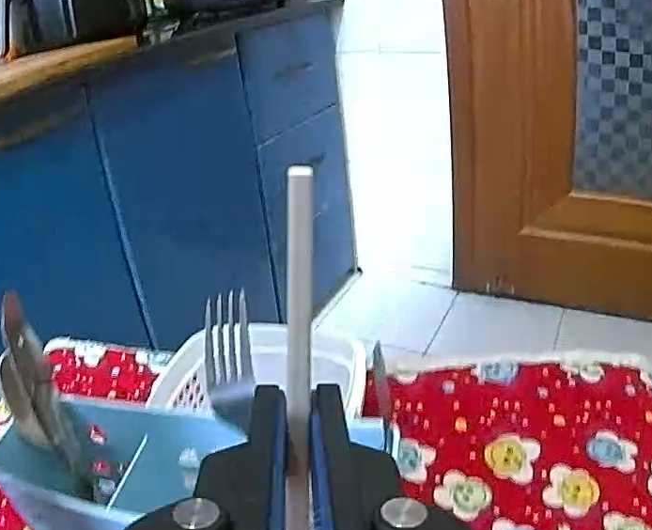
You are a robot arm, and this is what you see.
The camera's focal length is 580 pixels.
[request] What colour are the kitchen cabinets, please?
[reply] The kitchen cabinets are blue.
[request] Say the depth of point (318, 246).
[reply] roughly 57.6 inches
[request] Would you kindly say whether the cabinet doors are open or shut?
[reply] They are shut.
[request] From where this photo was taken, how far away is the red-clothed bench near (554, 467)?
[reply] roughly 14.1 inches
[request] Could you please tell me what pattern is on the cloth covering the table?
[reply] The cloth has a pattern of flowers with smiling faces.
